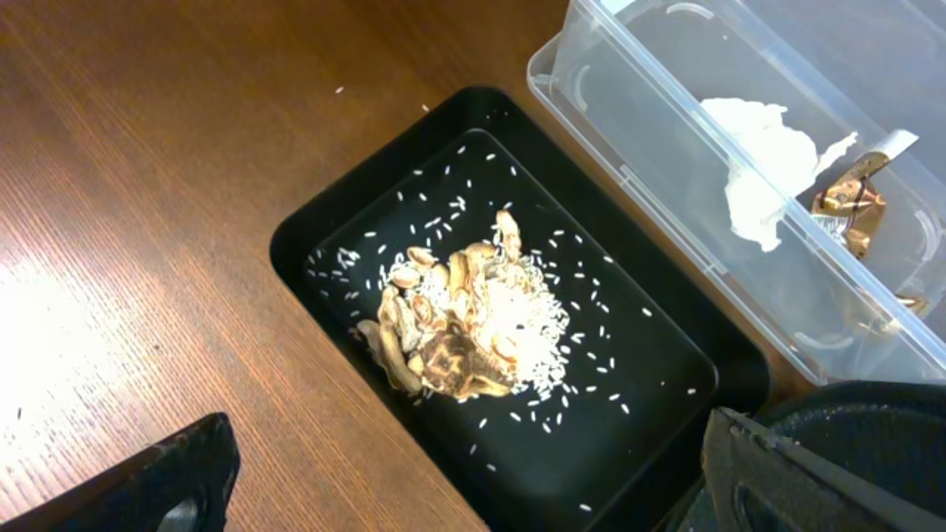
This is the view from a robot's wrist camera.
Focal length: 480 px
the shallow black tray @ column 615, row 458 alignment move from the gripper axis (mm) = right 91, down 172
tool tip to the shallow black tray along axis (mm) = 150
